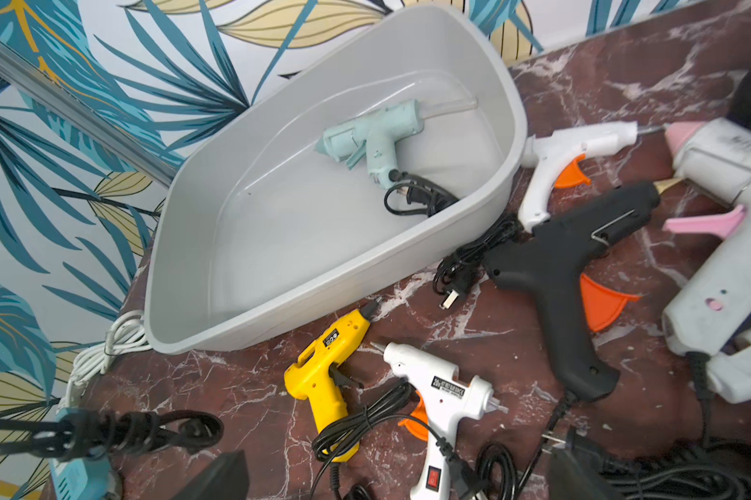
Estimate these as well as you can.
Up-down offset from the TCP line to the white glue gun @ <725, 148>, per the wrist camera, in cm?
up by 6.2

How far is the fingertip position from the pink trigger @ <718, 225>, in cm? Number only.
29.9

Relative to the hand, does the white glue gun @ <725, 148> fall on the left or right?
right

